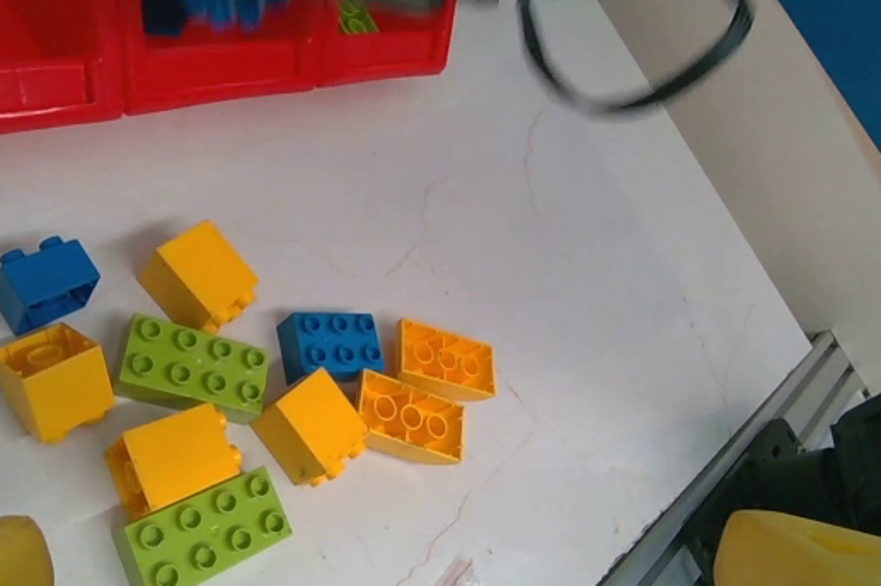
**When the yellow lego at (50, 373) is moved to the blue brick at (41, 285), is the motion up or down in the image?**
up

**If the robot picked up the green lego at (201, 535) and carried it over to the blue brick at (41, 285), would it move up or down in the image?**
up

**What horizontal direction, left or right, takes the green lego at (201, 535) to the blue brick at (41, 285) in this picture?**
left

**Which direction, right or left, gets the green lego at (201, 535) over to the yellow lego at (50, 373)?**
left

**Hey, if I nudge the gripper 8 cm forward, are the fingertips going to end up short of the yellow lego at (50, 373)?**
yes

